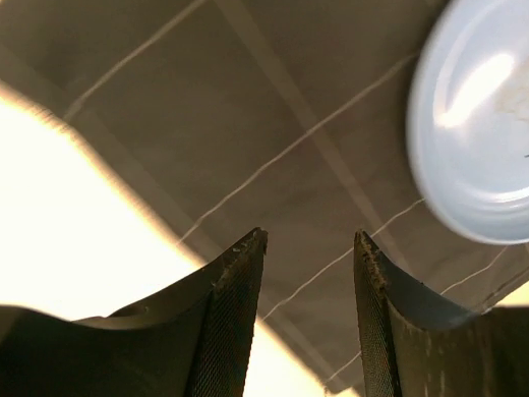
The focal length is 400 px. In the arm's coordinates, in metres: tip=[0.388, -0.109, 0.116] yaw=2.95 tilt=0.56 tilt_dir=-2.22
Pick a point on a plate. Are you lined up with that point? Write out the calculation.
Plate: at (527, 122)
Where the gripper would land: (268, 155)
Gap right in the picture ≈ 0.180 m
Gap up in the picture ≈ 0.012 m
Picture right, in the arm's axes = (cos(yaw), sin(yaw)) = (cos(2.95), sin(2.95)) = (-0.982, 0.190)
Picture up, in the arm's axes = (-sin(yaw), cos(yaw)) = (-0.190, -0.982)
Move = gap right × picture right + gap up × picture up = 0.180 × (-0.982, 0.190) + 0.012 × (-0.190, -0.982) = (-0.179, 0.022) m
Target = tip + move = (0.388, -0.109) + (-0.179, 0.022) = (0.209, -0.087) m
Length of the move = √((-0.179)² + 0.022²) = 0.180 m
Lined up (within 0.02 m)? 0.180 ≥ 0.02, so no
